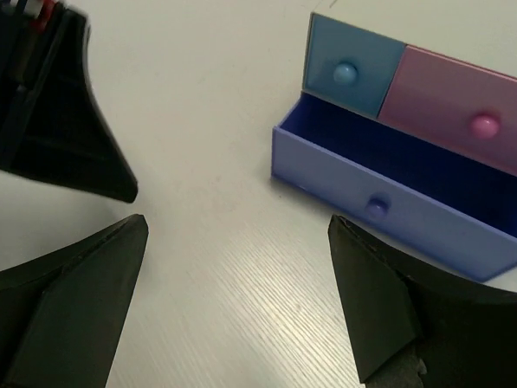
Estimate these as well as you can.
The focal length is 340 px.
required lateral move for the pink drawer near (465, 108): right
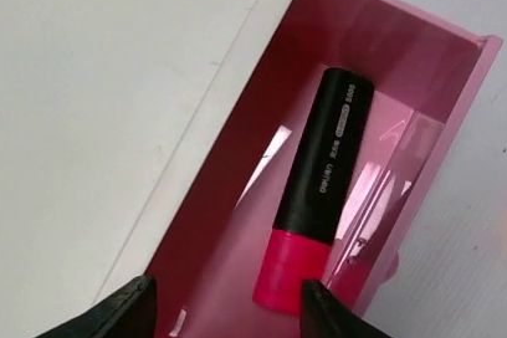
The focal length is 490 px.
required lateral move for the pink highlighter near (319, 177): right
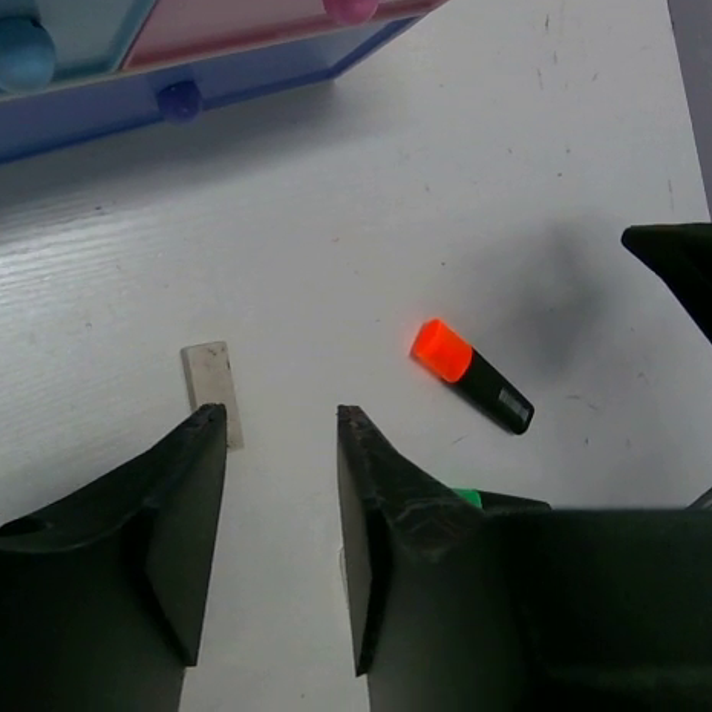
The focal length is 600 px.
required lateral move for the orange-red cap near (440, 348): right
